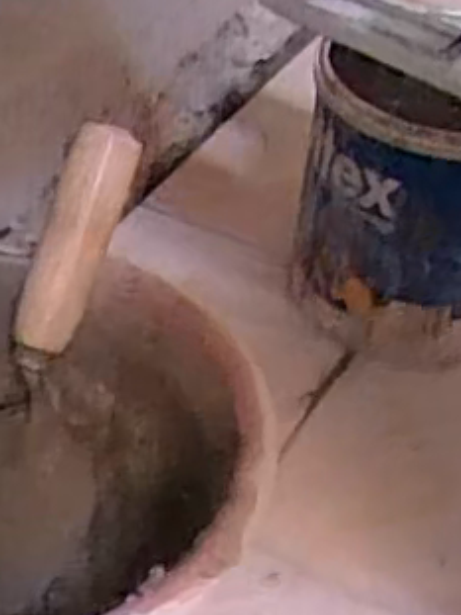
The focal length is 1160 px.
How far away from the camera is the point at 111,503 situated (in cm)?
60.4

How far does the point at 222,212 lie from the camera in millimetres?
980

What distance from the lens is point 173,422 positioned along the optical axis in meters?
0.616

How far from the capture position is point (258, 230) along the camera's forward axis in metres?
0.965

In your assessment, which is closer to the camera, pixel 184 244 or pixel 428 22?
pixel 428 22

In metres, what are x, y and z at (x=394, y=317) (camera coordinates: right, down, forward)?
(0.118, 0.007, 0.824)

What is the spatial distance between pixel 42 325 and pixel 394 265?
30.0 centimetres

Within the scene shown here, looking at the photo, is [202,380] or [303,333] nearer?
[202,380]

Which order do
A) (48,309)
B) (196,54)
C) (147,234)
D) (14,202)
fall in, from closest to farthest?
(48,309), (14,202), (147,234), (196,54)

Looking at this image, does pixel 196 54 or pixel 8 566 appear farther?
pixel 196 54

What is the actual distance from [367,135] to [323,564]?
0.275 meters

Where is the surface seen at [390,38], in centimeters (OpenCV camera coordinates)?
(11.3, -19.0, 81.6)

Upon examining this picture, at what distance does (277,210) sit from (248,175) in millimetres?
58

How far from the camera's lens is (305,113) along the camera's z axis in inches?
45.49

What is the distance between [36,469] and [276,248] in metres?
0.389

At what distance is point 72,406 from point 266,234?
383 mm

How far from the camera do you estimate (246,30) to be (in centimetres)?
111.5

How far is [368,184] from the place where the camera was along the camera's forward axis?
76.9 centimetres

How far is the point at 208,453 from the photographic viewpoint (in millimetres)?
615

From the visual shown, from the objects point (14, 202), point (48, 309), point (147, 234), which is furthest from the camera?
point (147, 234)

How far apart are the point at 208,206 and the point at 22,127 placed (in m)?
0.222

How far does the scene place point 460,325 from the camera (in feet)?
2.723

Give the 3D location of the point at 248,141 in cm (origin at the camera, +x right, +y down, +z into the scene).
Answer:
(1.7, -15.5, 107.9)
